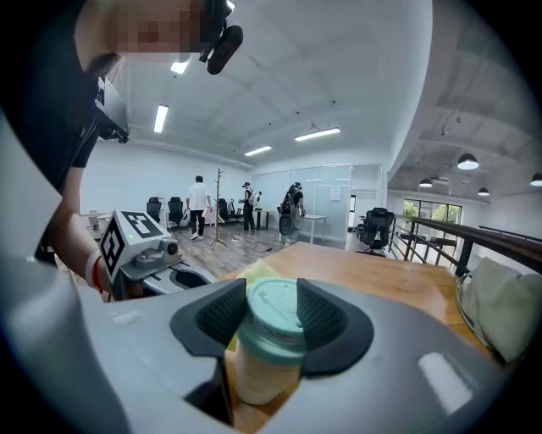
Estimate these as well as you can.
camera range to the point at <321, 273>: 49 cm
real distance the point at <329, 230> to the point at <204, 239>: 368 cm
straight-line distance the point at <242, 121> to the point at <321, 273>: 470 cm
